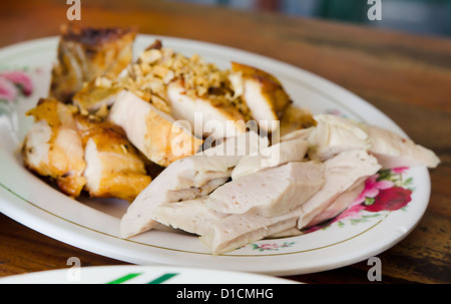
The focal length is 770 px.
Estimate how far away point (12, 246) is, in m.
0.367
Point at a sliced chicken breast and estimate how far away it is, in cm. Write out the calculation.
Pixel: (185, 182)
Edge pixels: (120, 225), (257, 134)
Apparent size = sqrt((257 - 120)^2 + (225 - 134)^2) = 164 px
Actual size ≈ 8.0 cm
Depth = focal length * actual size / apparent size = 770 * 8.0 / 164 = 37.6 cm
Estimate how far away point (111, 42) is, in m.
0.489
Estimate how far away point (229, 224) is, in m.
0.363
